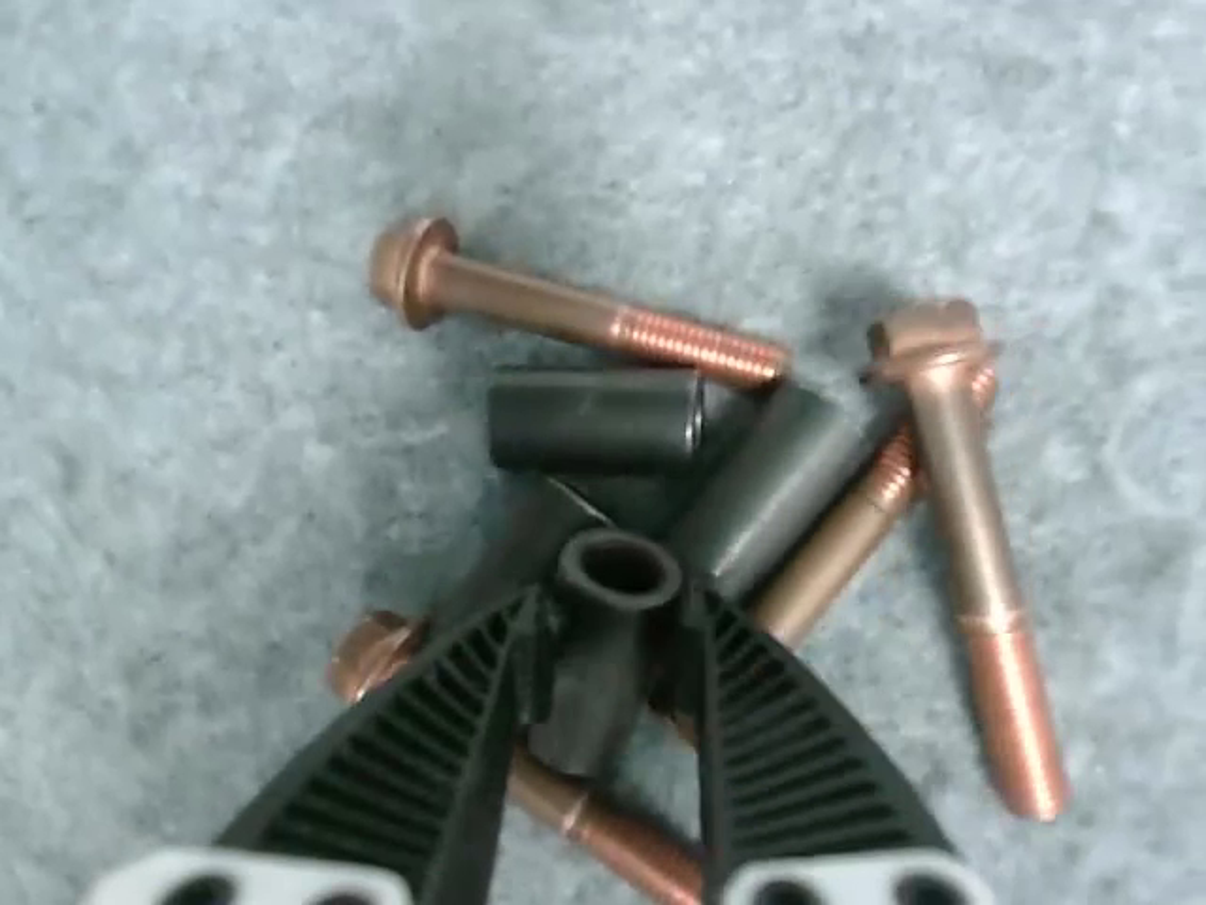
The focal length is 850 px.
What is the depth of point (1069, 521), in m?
0.129
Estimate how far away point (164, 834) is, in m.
0.146
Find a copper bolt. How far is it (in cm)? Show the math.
Location: (928, 347)
Endpoints: (915, 308), (1066, 804)
Apparent size = √((1066 − 915)² + (804 − 308)²) = 518 px
True size ≈ 7.2 cm
Distance = focal length × true size ÷ apparent size = 850 × 7.2 ÷ 518 = 11.8 cm
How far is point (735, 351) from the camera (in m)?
0.138
